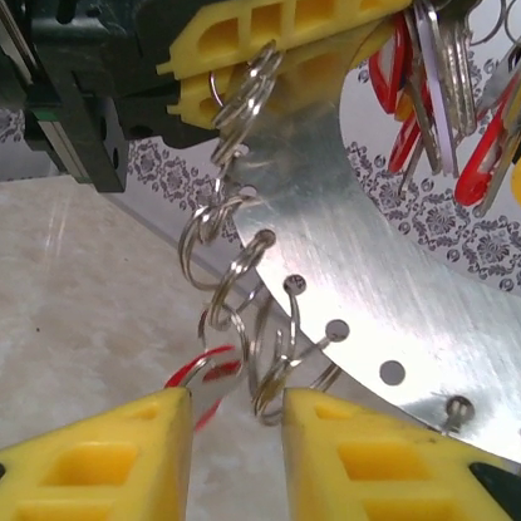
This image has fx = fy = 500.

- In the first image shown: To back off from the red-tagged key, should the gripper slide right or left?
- left
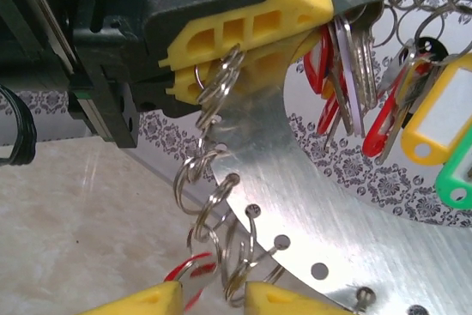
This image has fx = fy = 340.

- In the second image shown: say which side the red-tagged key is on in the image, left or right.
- right
